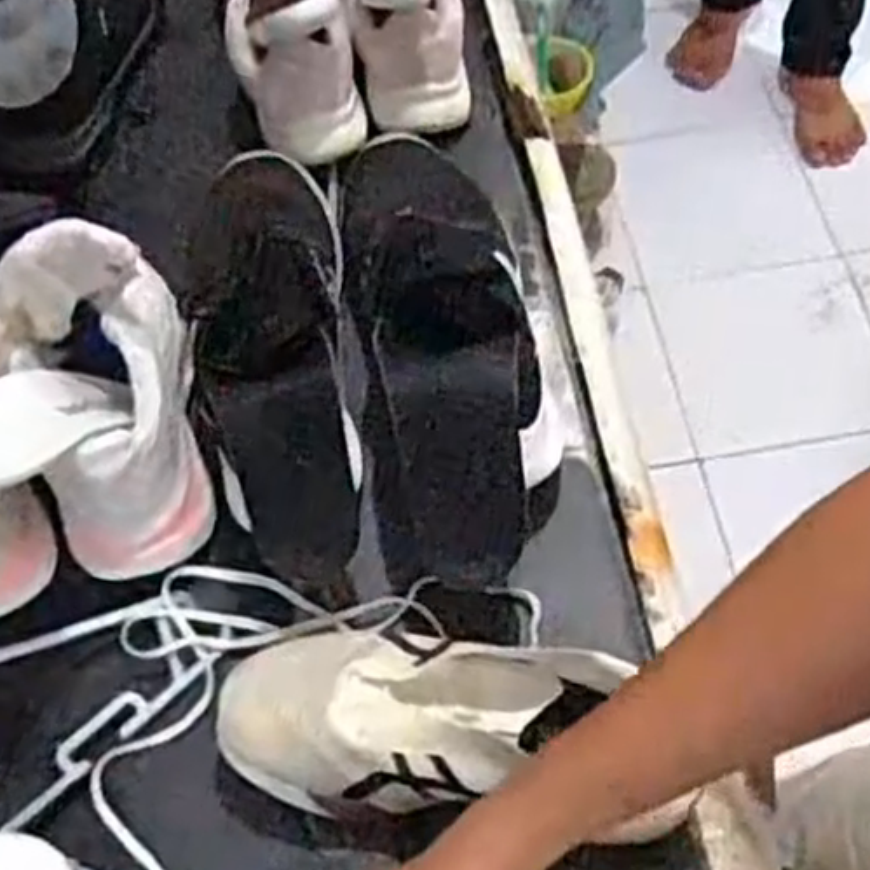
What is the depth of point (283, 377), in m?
0.718
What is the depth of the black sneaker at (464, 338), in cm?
75.9
